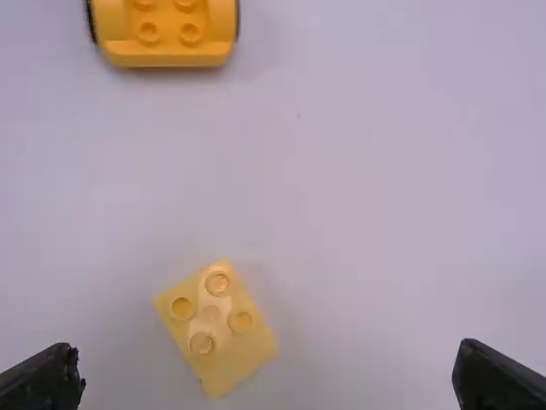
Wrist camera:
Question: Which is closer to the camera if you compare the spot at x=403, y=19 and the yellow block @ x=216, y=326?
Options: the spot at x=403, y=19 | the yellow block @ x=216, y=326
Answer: the yellow block @ x=216, y=326

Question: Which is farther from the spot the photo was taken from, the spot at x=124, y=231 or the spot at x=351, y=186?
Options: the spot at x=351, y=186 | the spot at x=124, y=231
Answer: the spot at x=351, y=186

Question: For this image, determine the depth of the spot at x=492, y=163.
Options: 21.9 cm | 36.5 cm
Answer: 21.9 cm

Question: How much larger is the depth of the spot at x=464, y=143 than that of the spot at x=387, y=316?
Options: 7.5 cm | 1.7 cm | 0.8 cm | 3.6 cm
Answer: 3.6 cm

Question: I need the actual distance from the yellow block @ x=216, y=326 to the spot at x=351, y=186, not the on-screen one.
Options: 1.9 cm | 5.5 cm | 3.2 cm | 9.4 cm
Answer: 9.4 cm

